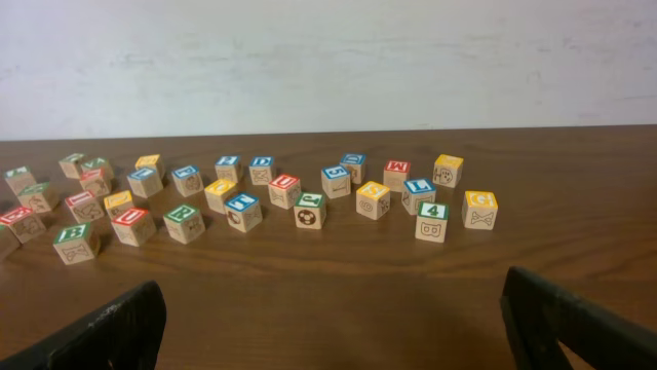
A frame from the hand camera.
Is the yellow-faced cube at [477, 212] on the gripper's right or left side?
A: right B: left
A
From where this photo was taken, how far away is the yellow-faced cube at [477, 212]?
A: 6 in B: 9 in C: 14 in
C
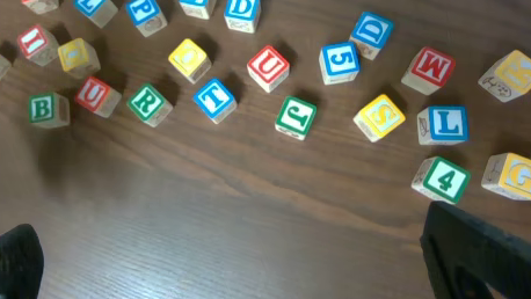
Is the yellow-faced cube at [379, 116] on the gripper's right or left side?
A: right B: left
A
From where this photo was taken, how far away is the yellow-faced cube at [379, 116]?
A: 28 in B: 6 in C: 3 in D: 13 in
D
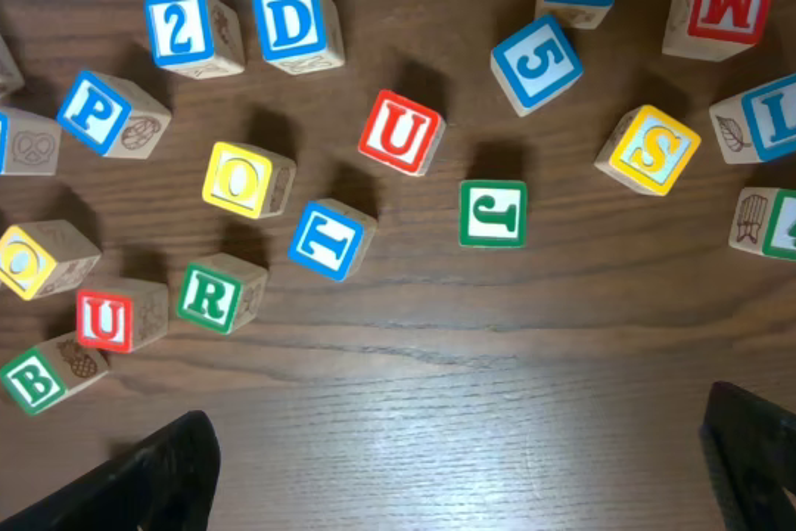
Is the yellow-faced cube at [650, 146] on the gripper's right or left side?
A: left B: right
B
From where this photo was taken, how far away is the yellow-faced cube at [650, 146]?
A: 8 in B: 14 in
A
